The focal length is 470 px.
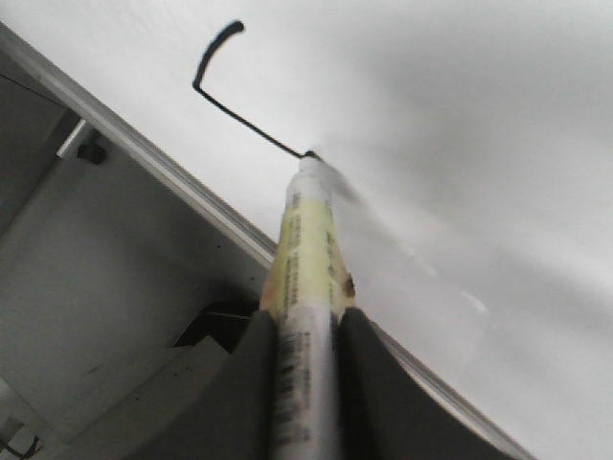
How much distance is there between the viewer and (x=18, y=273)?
129.6 centimetres

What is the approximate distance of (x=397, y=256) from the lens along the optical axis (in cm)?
18.5

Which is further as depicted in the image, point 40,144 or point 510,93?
point 40,144

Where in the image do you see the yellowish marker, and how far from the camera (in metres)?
(307, 287), 0.116 metres

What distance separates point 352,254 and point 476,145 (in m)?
0.08

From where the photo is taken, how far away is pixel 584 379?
0.16 metres

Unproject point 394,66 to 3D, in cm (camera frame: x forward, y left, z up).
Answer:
(14.2, -2.5, 4.6)

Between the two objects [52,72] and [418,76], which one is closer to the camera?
[418,76]

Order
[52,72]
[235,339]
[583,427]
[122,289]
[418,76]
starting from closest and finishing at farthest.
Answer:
[418,76] → [583,427] → [52,72] → [235,339] → [122,289]

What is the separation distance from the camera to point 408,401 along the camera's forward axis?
0.250 ft

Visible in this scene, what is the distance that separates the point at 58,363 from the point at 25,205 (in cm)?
44.6

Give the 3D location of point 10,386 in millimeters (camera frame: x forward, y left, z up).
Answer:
(1258, 800, -443)

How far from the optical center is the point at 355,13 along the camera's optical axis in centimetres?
14.0

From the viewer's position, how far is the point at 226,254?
1170 mm

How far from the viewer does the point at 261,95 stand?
0.18 metres

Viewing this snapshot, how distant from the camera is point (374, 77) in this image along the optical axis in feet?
0.49

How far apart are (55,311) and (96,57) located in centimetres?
121.1

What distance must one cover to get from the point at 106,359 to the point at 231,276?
0.40m
